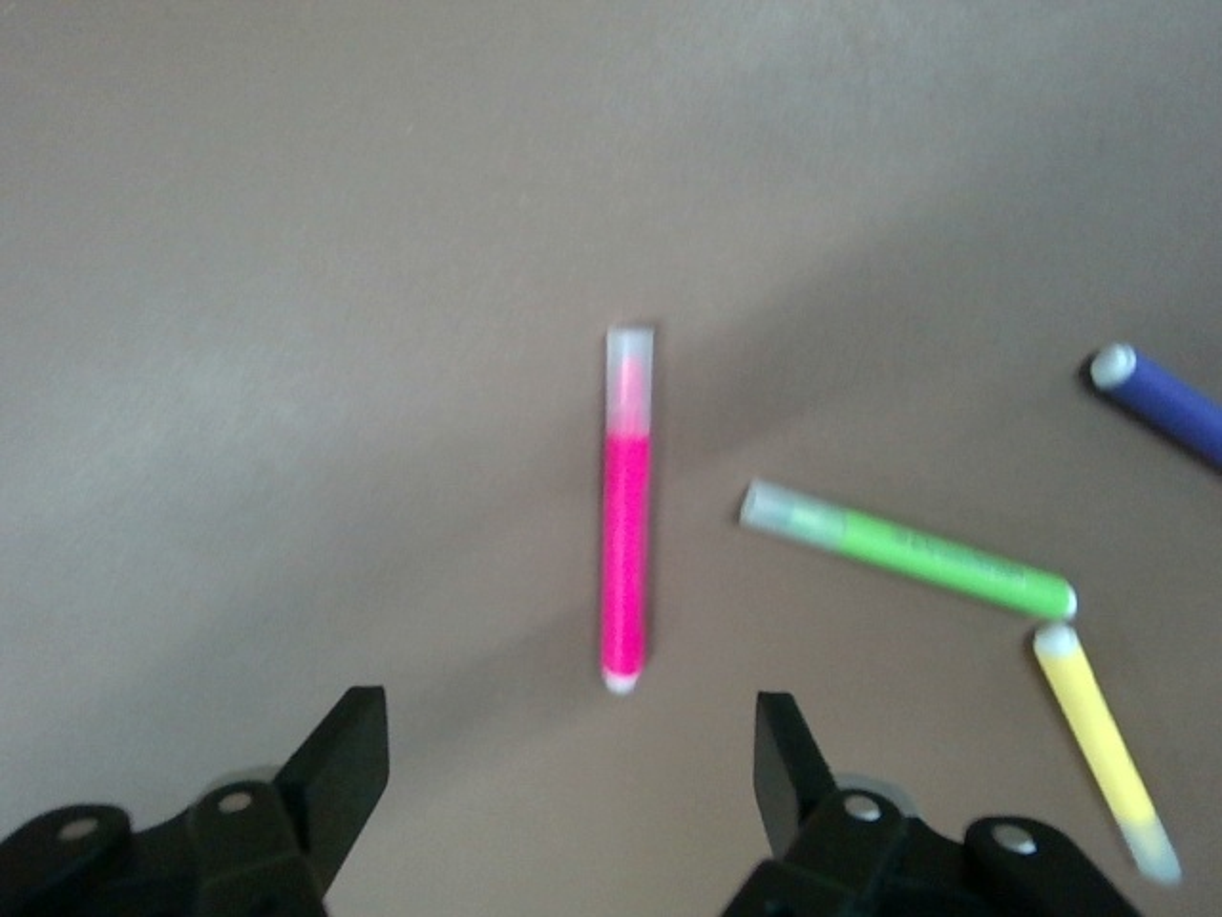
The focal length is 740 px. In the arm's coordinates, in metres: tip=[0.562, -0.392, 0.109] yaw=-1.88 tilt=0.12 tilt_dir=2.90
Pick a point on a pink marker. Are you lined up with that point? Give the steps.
Pink marker: at (627, 532)
Spot straight below the gripper: (585, 570)
Error right in the image ≈ 0.015 m
Error up in the image ≈ 0.018 m
Image right, in the arm's axes = (cos(yaw), sin(yaw)) = (cos(-1.88), sin(-1.88)) = (-0.304, -0.953)
Image up, in the arm's axes = (-sin(yaw), cos(yaw)) = (0.953, -0.304)
Move = error right · image right + error up · image up = 0.015 · (-0.304, -0.953) + 0.018 · (0.953, -0.304) = (0.013, -0.020) m
Goal = tip + move = (0.562, -0.392) + (0.013, -0.020) = (0.575, -0.412) m
Distance to move = √(0.013² + (-0.020)²) = 0.024 m
Lined up (within 0.02 m)? 0.024 ≥ 0.02, so no
